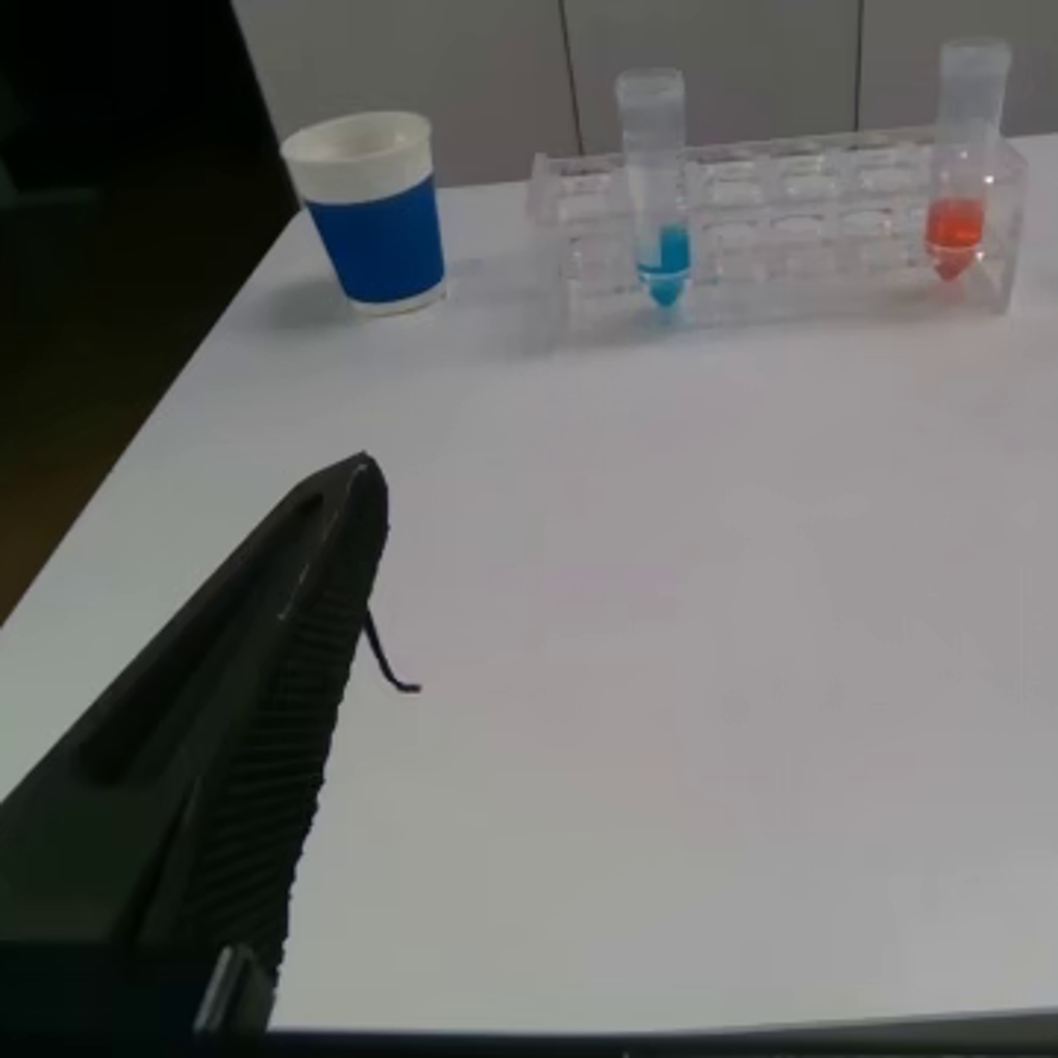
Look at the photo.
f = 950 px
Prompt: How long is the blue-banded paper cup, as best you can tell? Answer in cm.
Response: 10.7 centimetres

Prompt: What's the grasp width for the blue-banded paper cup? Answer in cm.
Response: 6.5 centimetres

